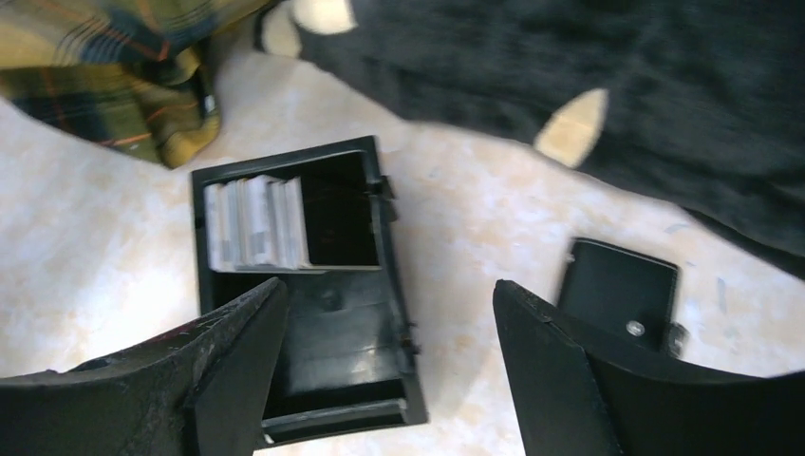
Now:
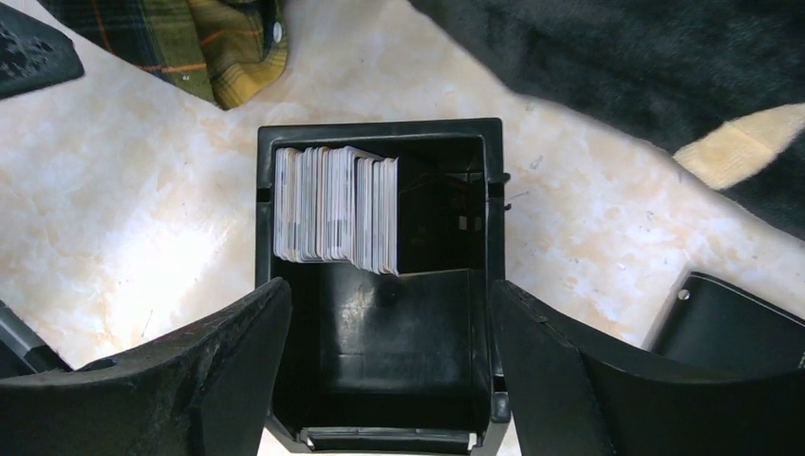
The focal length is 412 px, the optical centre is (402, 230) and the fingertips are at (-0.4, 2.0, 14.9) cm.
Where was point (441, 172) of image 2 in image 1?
[343, 187]
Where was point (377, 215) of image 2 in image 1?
[289, 223]
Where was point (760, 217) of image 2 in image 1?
[612, 184]
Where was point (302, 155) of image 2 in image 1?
[226, 187]
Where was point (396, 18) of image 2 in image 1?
[304, 78]
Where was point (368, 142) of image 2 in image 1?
[277, 169]
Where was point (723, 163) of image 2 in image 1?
[569, 146]
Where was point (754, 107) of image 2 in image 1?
[566, 98]
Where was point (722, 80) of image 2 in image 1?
[541, 82]
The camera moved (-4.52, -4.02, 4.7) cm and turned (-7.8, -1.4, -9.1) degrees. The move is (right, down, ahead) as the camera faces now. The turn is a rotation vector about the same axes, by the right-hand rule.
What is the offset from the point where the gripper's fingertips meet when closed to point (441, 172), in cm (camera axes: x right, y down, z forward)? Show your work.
Match in image 1: (343, 187)
Lens distortion: small
Without the rotation = (343, 187) rotated by (7.8, 1.4, 9.1) degrees = (364, 121)
Shift in x = 364 - 441 = -77 px
Pixels from centre = 364 - 402 = -38 px
Depth = (focal length * move right - pixels from centre * move ahead) / shift = (412 * (-4.52) - (-38) * 4.7) / (-77) = (-1862.24 - (-178.6)) / (-77) = -1683.64 / (-77) = 21.9 cm
Right of the camera = (x - centre x) * depth / focal length = (441 - 402) * 21.9 / 412 = 2.1 cm
Down from the camera = (y - centre y) * depth / focal length = (172 - 230) * 21.9 / 412 = -3.1 cm
From the fingertips = (right, down, depth) - fingertips = (2.1, -3.1, 21.9) - (-0.4, 2.0, 14.9) = (2.5, -5.1, 7.0) cm
Would the fingertips close on that exact spot? no
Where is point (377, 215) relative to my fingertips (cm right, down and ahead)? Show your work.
Match in image 1: (289, 223)
Lens distortion: small
Without the rotation = (289, 223) rotated by (7.8, 1.4, 9.1) degrees = (305, 150)
Shift in x = 305 - 377 = -72 px
Pixels from centre = 305 - 402 = -97 px
Depth = (focal length * move right - pixels from centre * move ahead) / shift = (412 * (-4.52) - (-97) * 4.7) / (-72) = (-1862.24 - (-455.9)) / (-72) = -1406.34 / (-72) = 19.5 cm
Right of the camera = (x - centre x) * depth / focal length = (377 - 402) * 19.5 / 412 = -1.2 cm
Down from the camera = (y - centre y) * depth / focal length = (215 - 230) * 19.5 / 412 = -0.7 cm
From the fingertips = (right, down, depth) - fingertips = (-1.2, -0.7, 19.5) - (-0.4, 2.0, 14.9) = (-0.8, -2.7, 4.6) cm
Would the fingertips close on that exact spot? no
